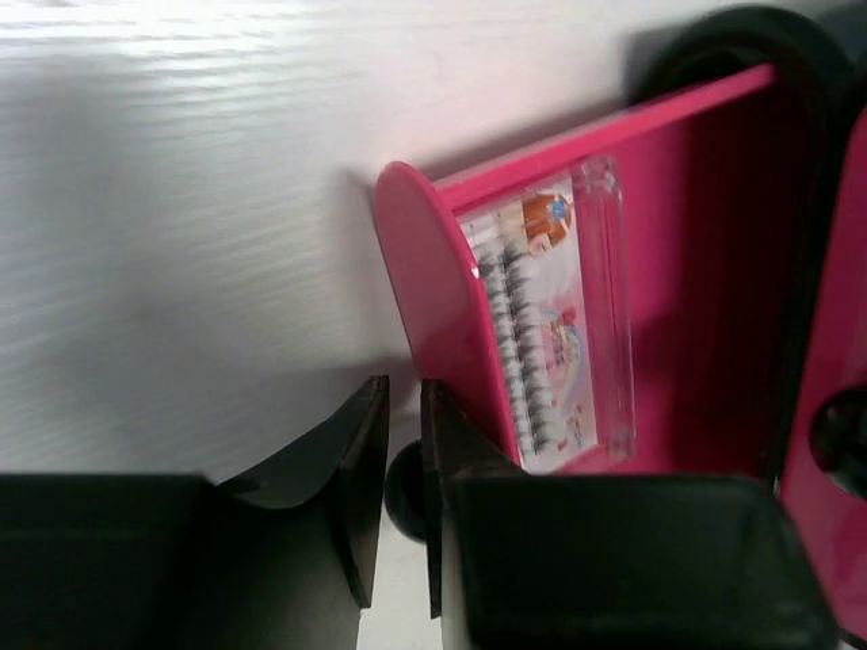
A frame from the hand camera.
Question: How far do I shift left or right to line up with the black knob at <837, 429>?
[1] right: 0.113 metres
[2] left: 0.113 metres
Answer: 1

